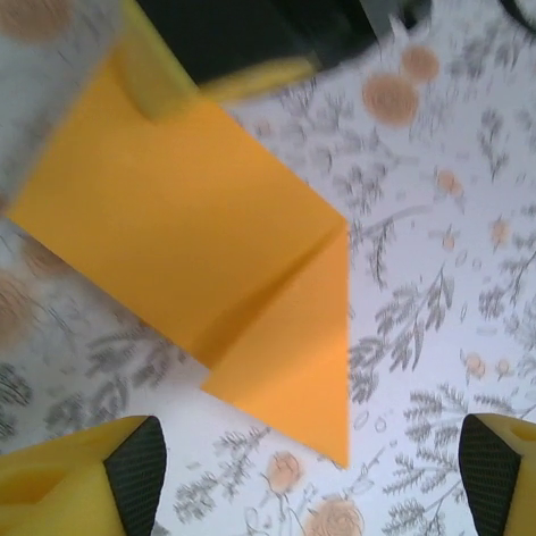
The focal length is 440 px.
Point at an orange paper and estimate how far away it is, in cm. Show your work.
Location: (175, 212)
Opposite edges: (66, 119), (347, 367)
Apparent size = √((347 − 66)² + (367 − 119)²) = 375 px
True size ≈ 15.2 cm
Depth = focal length × true size / apparent size = 440 × 15.2 / 375 = 17.8 cm
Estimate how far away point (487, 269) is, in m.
0.28
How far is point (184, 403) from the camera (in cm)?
21.8
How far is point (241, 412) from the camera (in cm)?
22.3
